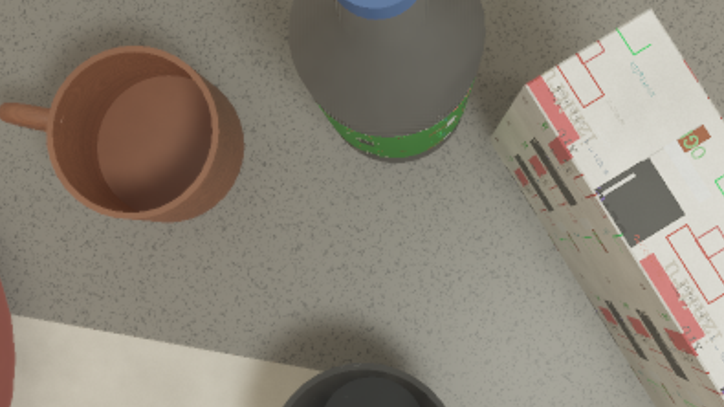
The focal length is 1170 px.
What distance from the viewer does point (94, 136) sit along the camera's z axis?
0.63 m

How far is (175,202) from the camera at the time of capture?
0.55m

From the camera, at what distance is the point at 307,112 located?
25.02 inches

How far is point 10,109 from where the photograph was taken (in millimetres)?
573

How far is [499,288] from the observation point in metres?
0.63

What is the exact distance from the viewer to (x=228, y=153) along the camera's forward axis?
1.925 feet

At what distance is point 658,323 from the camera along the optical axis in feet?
1.46

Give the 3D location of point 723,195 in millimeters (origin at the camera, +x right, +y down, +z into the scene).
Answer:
(126, -3, 409)

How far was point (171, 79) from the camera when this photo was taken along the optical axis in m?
0.64

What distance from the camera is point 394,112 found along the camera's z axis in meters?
0.44
